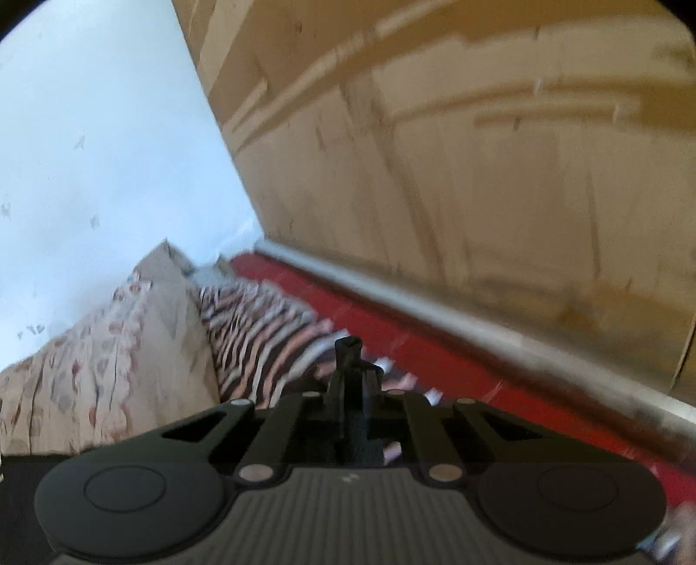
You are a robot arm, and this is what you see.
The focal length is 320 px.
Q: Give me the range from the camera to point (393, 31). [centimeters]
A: 29.7 centimeters
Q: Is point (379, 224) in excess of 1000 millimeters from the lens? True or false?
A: false
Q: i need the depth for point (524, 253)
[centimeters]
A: 34.3 centimeters
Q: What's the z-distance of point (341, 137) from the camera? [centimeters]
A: 52.3 centimeters
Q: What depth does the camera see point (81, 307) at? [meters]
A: 0.939 meters
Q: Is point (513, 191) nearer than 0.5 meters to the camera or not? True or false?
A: true
